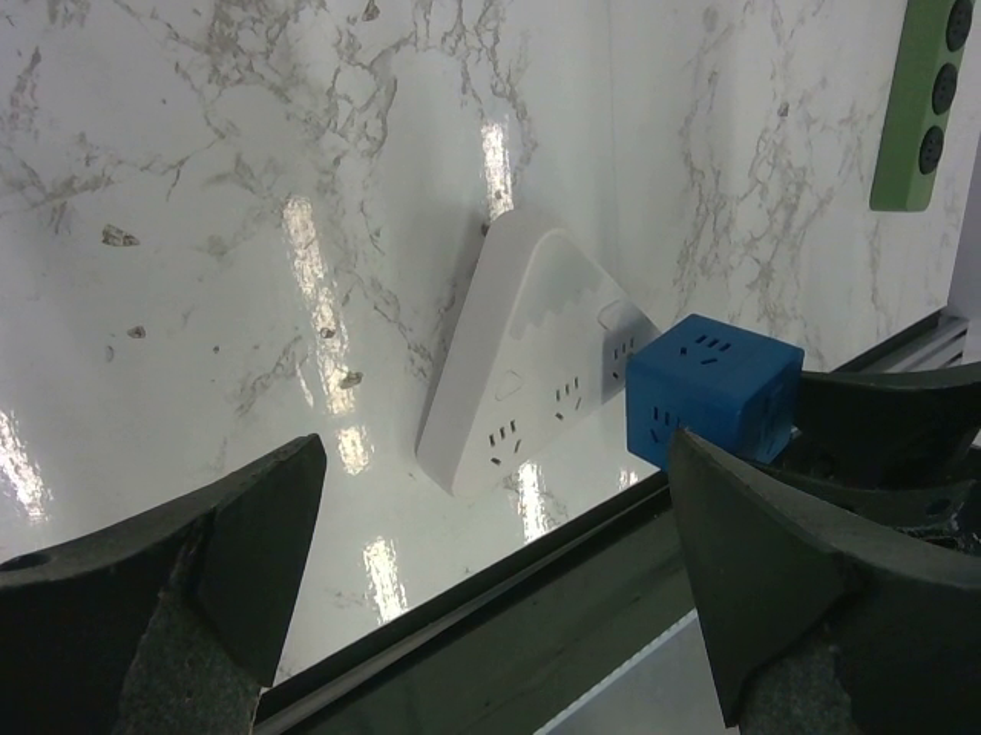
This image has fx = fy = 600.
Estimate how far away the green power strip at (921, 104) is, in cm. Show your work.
Actual size ≈ 4.7 cm
Endpoints: (890, 98), (949, 110)
Size in the image = √((949 - 890)² + (110 - 98)²) = 60 px
Depth = focal length × actual size / size in the image = 600 × 4.7 / 60 = 47.0 cm
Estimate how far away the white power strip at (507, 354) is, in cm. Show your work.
Actual size ≈ 12.1 cm
Endpoints: (418, 444), (597, 265)
Size in the image = √((597 - 418)² + (444 - 265)²) = 253 px
Depth = focal length × actual size / size in the image = 600 × 12.1 / 253 = 28.7 cm
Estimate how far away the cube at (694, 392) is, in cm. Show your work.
Actual size ≈ 7.8 cm
Endpoints: (626, 392), (796, 392)
Size in the image = 796 - 626 = 170 px
Depth = focal length × actual size / size in the image = 600 × 7.8 / 170 = 27.5 cm
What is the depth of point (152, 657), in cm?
7.6
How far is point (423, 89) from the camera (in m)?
0.252
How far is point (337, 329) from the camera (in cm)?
25.9
